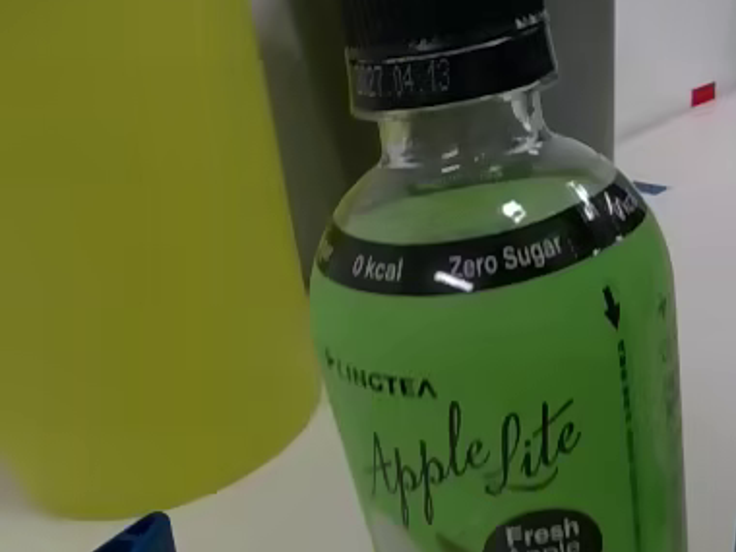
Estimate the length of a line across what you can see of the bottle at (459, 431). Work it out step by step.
Actual size ≈ 5.7 cm
Endpoints: (341, 442), (680, 413)
Size in pixels = sqrt((680 - 341)^2 + (442 - 413)^2) = 340 px
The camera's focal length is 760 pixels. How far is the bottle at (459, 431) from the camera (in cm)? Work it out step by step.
Distance = focal length * actual size / size in pixels = 760 * 5.7 / 340 = 12.7 cm
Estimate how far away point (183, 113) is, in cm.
28.7
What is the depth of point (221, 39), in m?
0.30
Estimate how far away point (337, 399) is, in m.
0.12
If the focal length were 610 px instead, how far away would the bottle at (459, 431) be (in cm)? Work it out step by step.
Distance = focal length * actual size / size in pixels = 610 * 5.7 / 340 = 10.2 cm
